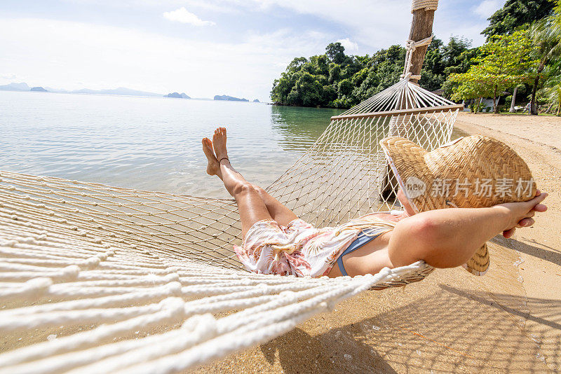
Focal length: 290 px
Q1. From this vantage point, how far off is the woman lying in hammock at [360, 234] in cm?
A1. 82.0

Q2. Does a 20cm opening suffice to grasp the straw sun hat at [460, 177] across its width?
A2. Nope

